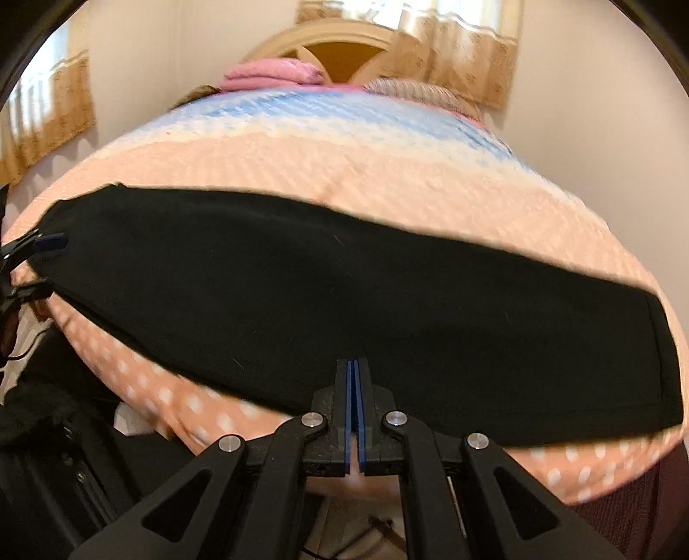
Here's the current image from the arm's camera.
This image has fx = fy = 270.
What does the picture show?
It shows a gripper in front of a bed with a dark cloth spread out on it.
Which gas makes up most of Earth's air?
Nitrogen
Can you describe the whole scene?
A black piece of fabric, possibly a folded garment, lies flat across the end of a bed with a patterned cover. Pillows or folded bedding sit near a curved headboard, and there are patterned curtains behind. A dark gripper reaches in from the bottom of the view, and another dark gripper is partly visible at the left.
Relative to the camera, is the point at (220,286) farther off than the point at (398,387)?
Yep.
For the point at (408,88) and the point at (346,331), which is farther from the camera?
The point at (408,88).
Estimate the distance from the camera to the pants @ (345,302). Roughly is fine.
Around 14cm.
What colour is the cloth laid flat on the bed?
The cloth is black.
